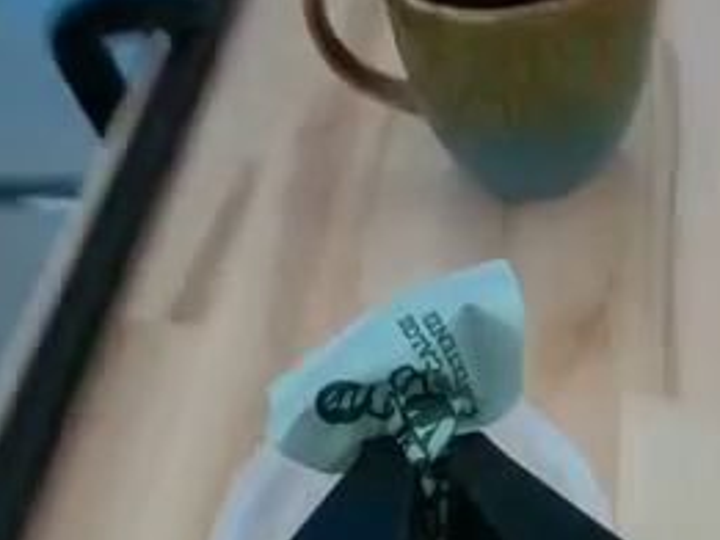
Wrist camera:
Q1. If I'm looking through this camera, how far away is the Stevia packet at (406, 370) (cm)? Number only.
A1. 10.8

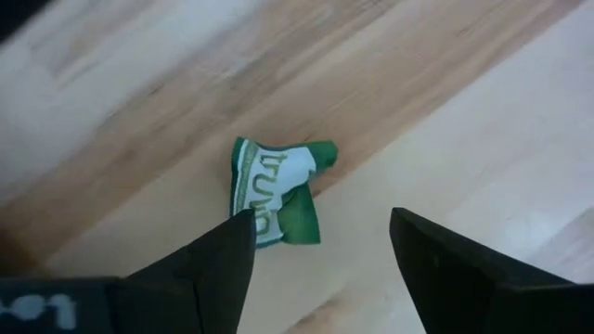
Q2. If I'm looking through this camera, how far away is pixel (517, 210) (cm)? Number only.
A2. 16.1

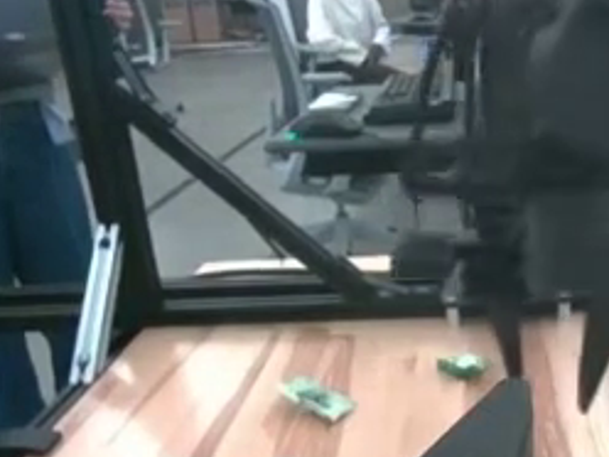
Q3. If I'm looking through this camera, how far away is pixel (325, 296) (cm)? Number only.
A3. 83.4

